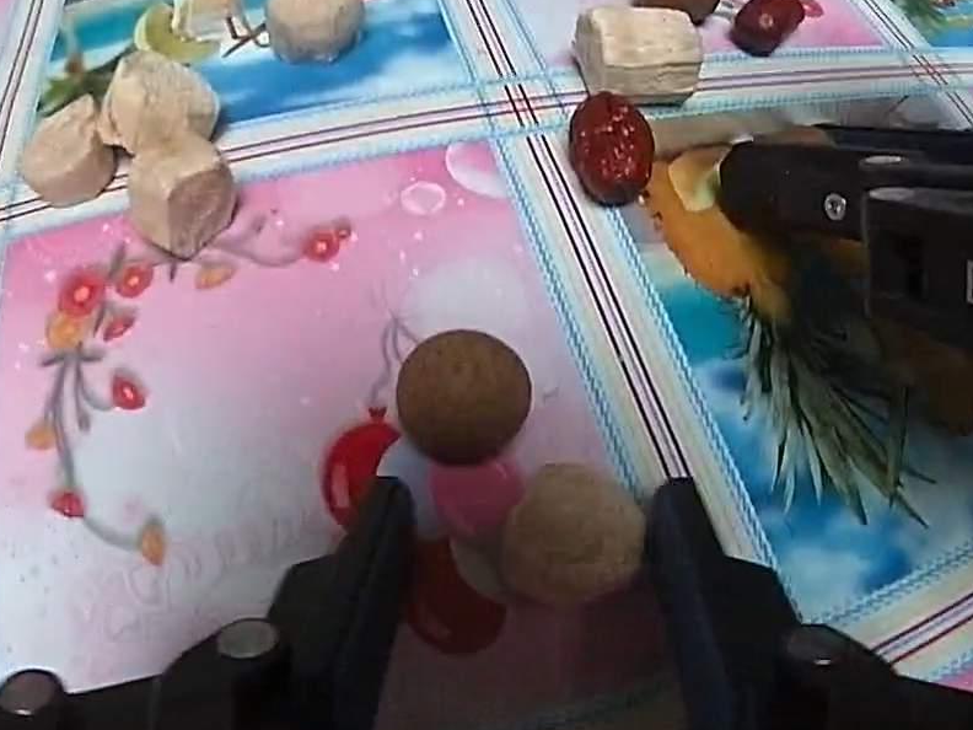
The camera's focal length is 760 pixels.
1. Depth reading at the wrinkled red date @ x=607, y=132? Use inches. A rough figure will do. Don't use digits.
Six inches.
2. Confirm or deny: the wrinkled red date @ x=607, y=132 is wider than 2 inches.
No.
